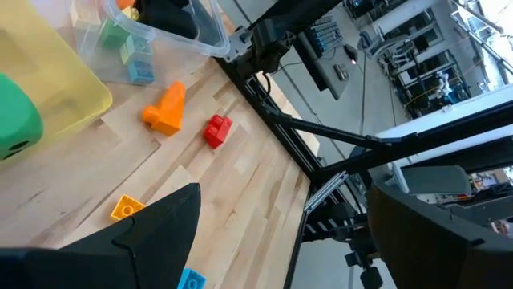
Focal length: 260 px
the green block near (20, 116) left/right of gripper = Left
the green block near (20, 116) forward distance from tips along the approach axis = 13.0 centimeters
lateral correction for the blue block near (141, 75) = Left: 19.5 centimeters
the blue block near (141, 75) vertical misalignment, end effector frame = Up: 2.2 centimeters
forward reach from fingertips to the blue block near (141, 75) = 32.1 centimeters
